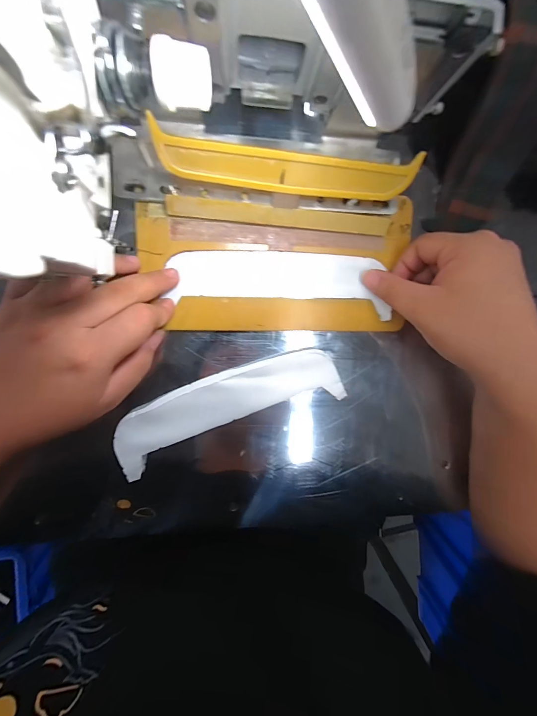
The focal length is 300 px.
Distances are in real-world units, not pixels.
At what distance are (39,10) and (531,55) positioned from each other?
0.943ft

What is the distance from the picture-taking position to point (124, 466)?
0.265 meters

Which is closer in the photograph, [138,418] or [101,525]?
[138,418]

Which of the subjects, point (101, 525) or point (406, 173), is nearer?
point (406, 173)

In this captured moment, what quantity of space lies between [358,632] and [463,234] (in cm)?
40.3

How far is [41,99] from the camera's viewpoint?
84 millimetres

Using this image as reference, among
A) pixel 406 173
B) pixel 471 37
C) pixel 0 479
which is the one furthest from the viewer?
pixel 0 479

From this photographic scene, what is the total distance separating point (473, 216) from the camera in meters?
0.253

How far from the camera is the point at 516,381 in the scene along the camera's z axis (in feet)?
0.640

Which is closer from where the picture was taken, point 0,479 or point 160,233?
point 160,233

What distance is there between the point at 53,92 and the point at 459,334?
0.233 m

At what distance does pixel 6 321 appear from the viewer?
7.54 inches

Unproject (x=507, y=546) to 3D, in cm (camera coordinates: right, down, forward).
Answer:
(21.1, 16.3, 27.1)

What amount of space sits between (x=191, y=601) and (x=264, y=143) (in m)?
0.462

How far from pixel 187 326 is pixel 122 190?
0.361 feet

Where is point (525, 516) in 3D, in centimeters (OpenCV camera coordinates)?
(22.1, 13.4, 26.1)

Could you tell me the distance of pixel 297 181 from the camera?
215 mm

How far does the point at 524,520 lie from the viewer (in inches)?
10.30

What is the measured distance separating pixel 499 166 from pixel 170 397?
33.4 cm

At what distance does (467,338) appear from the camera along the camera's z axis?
20.0cm

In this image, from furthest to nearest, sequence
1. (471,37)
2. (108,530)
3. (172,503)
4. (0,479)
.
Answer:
(172,503) → (108,530) → (0,479) → (471,37)

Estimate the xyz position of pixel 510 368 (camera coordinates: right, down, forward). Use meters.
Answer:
(0.159, 0.005, 0.192)

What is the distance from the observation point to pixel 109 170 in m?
0.148
